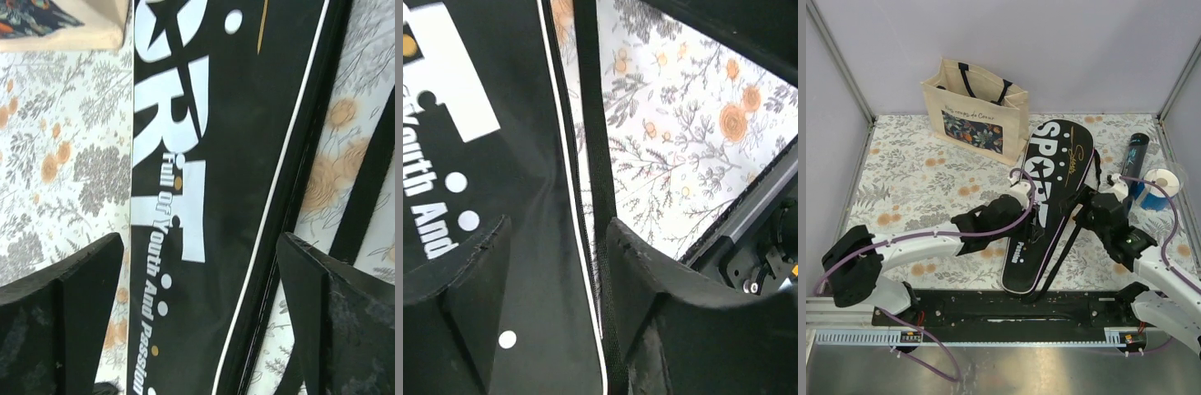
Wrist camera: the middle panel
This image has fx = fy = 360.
Question: The gripper must shift which way to line up with the cover at x=432, y=94, left or right? Answer in a sentence.
Answer: Relative to the end effector, the cover at x=432, y=94 falls on the left.

Question: how far ahead of the gripper tips is the cover at x=432, y=94 along its axis
Answer in a sentence.
Answer: Depth-wise, along the approach, the cover at x=432, y=94 lies in front of the fingers by 95 millimeters.

